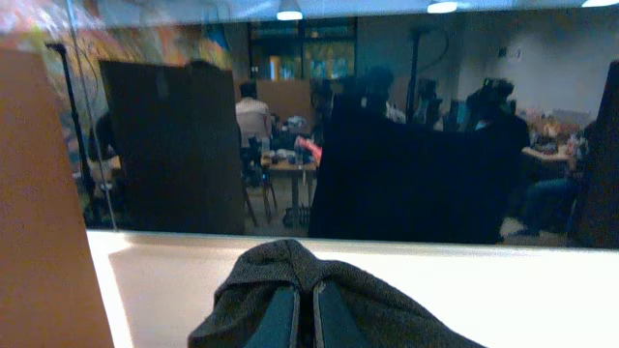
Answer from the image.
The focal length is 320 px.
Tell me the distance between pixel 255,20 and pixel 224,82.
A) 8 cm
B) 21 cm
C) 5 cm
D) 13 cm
D) 13 cm
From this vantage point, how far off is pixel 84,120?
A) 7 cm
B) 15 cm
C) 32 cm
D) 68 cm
D) 68 cm
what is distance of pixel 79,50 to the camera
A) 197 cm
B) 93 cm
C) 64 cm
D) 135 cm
C) 64 cm
